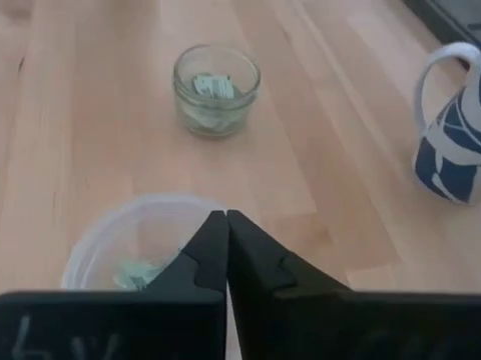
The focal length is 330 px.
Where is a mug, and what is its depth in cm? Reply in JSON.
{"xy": [470, 135], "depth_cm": 22.1}
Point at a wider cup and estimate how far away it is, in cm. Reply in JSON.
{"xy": [90, 249], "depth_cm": 18.4}
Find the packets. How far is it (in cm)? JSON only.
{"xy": [212, 85], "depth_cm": 27.3}
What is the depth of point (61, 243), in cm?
22.7
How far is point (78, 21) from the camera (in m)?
0.370
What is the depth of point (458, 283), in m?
0.232
